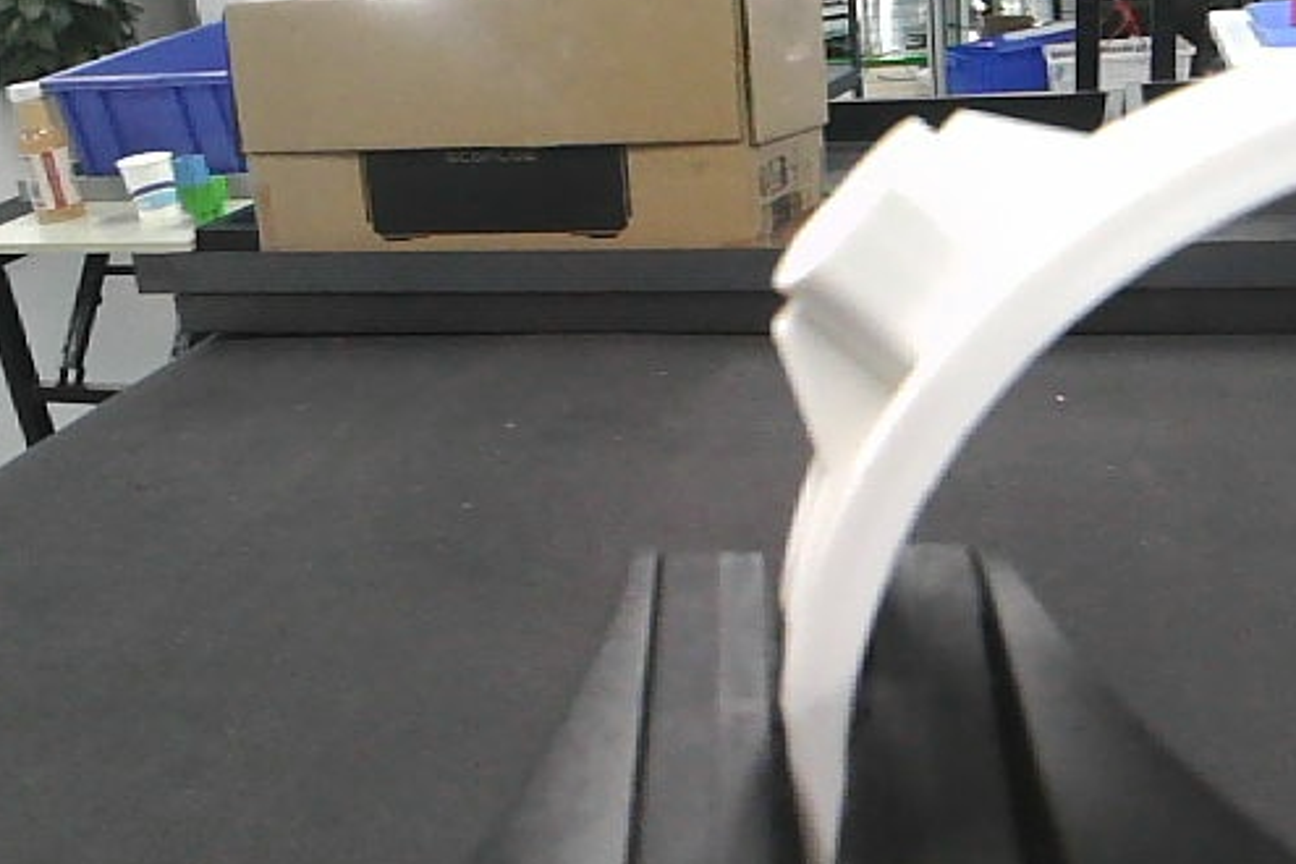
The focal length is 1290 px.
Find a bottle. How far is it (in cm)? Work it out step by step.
Pixel: (43, 140)
Edge pixels: (28, 81), (61, 221)
Size in the image = √((61 − 28)² + (221 − 81)²) = 144 px
Actual size ≈ 18.6 cm
Distance = focal length × actual size / size in the image = 1290 × 18.6 / 144 = 166.6 cm
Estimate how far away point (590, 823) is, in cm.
7.9
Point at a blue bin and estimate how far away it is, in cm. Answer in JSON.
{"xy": [153, 98], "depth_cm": 175.6}
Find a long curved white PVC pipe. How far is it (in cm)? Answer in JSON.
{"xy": [967, 242], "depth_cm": 8.8}
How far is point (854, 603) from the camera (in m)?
0.085
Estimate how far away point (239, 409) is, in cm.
102.7
